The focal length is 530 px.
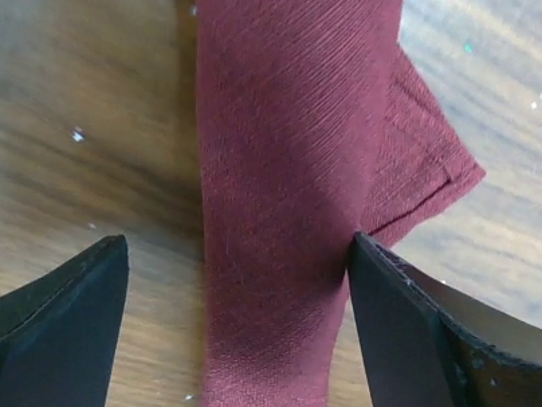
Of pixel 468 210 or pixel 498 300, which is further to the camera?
pixel 498 300

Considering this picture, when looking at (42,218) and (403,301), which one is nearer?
(403,301)

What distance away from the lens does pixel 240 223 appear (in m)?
0.143

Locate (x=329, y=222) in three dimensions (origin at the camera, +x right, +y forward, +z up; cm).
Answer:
(1.6, 14.4, -0.5)

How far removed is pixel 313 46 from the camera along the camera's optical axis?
0.120 m

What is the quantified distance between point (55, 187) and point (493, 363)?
4.89 inches

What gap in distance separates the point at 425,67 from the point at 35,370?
13.3 centimetres

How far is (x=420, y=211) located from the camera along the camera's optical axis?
183 mm

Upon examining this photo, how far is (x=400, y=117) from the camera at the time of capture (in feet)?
0.530

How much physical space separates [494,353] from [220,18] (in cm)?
9.0

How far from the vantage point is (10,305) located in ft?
0.303

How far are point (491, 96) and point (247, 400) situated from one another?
12.6cm

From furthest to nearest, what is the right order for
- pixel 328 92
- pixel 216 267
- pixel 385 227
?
pixel 385 227 > pixel 216 267 > pixel 328 92

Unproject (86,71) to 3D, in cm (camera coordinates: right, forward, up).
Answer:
(-4.8, 13.5, 3.4)

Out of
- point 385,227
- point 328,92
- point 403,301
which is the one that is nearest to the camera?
point 403,301

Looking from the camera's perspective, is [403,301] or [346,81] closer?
[403,301]

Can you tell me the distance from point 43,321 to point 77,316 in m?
0.018

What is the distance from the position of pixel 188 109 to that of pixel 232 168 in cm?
2.5

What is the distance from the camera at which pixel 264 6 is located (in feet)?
0.380

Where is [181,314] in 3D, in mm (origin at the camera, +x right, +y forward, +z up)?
(-32, 189, -40)

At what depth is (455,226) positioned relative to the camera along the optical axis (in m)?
0.199

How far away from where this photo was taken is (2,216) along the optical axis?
15.0 centimetres

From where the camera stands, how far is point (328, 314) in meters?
0.162
